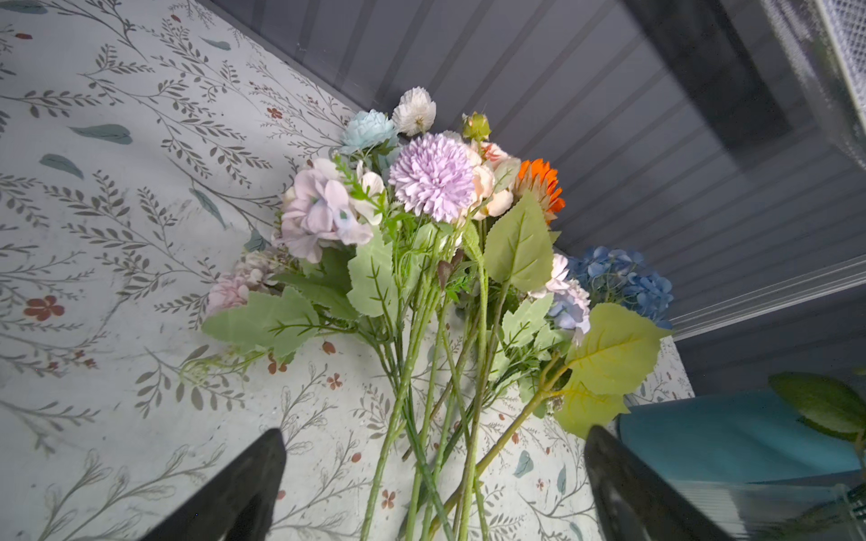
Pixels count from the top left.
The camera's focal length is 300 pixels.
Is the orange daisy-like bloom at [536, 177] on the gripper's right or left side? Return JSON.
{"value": "right"}
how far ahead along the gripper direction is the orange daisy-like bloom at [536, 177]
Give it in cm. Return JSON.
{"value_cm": 27.4}
